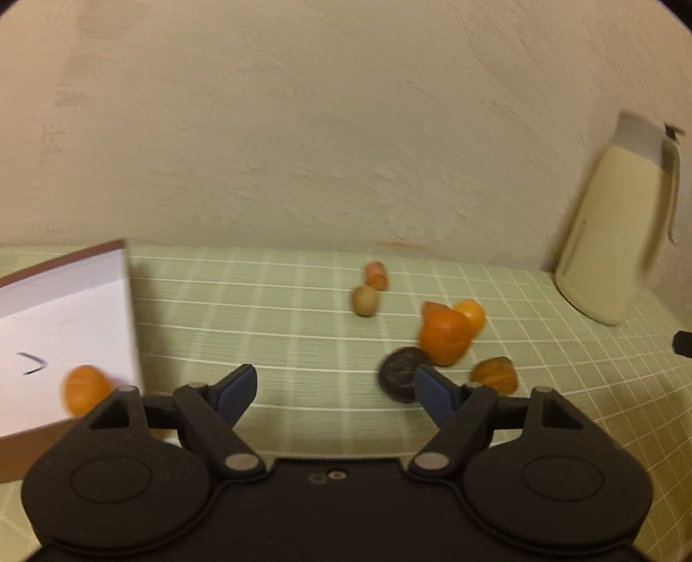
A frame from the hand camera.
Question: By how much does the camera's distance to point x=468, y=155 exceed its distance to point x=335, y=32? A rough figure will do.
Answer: 8 cm

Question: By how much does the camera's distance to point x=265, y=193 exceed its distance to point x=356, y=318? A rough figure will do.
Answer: 7 cm

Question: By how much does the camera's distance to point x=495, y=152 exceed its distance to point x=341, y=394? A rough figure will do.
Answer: 12 cm

